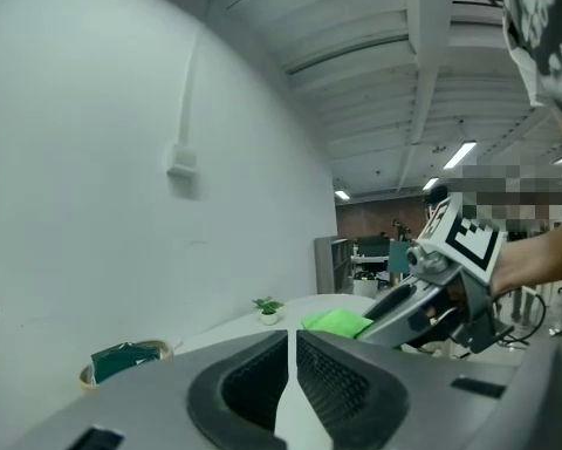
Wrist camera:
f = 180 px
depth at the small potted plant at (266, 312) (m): 0.60
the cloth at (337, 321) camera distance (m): 0.16
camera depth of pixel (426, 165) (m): 3.43
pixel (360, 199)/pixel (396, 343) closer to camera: pixel (396, 343)
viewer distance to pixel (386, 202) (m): 4.55
